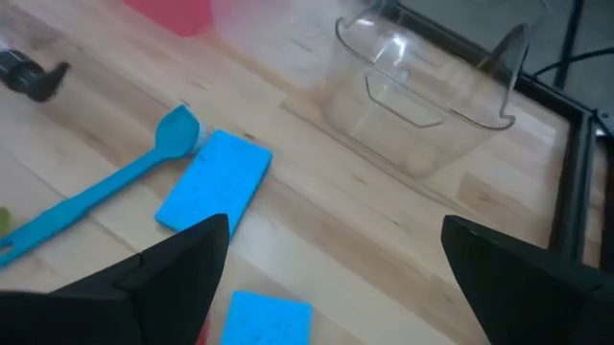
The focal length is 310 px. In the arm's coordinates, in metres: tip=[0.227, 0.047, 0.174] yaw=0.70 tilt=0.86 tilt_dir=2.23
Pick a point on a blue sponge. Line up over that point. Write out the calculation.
Blue sponge: at (215, 180)
Spot straight below the gripper: (310, 297)
Gap right in the picture ≈ -0.093 m
Gap up in the picture ≈ 0.103 m
Picture right, in the arm's axes = (cos(yaw), sin(yaw)) = (cos(0.70), sin(0.70)) = (0.765, 0.644)
Picture up, in the arm's axes = (-sin(yaw), cos(yaw)) = (-0.644, 0.765)
Move = gap right × picture right + gap up × picture up = -0.093 × (0.765, 0.644) + 0.103 × (-0.644, 0.765) = (-0.137, 0.019) m
New position = tip + move = (0.227, 0.047) + (-0.137, 0.019) = (0.090, 0.066) m
Length of the move = √((-0.137)² + 0.019²) = 0.138 m
Lined up to begin with (within 0.02 m)? 0.138 ≥ 0.02, so no
